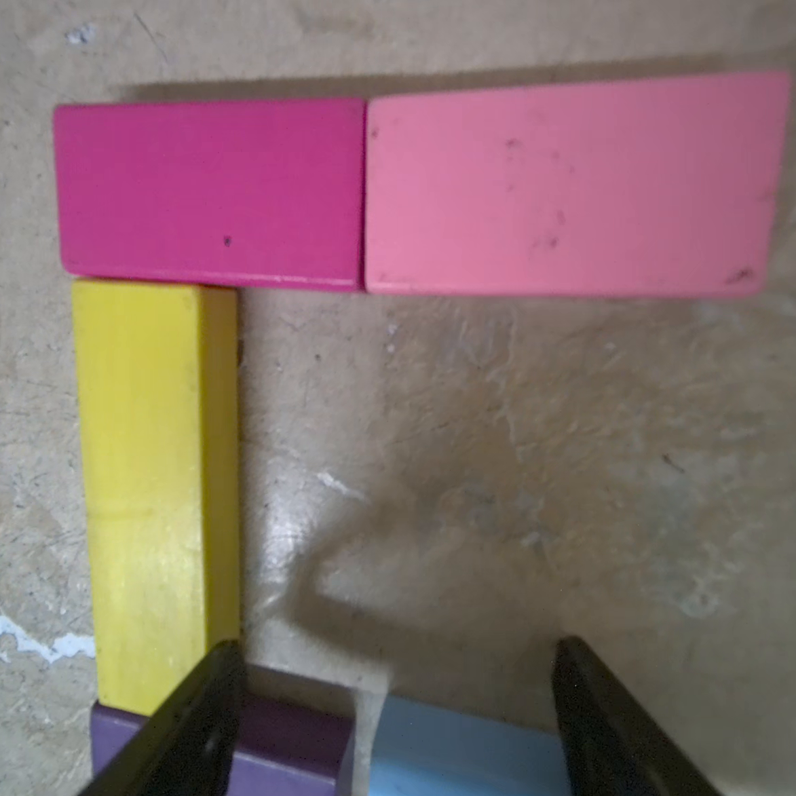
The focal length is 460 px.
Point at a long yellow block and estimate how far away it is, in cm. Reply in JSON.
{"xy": [155, 334], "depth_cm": 8.8}
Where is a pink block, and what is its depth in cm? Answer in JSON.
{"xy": [598, 188], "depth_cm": 6.9}
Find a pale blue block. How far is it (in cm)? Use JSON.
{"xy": [448, 761], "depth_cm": 9.4}
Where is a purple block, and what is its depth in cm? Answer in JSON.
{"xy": [290, 773], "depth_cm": 9.7}
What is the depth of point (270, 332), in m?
0.10
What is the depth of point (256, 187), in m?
0.08
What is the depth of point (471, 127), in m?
0.07
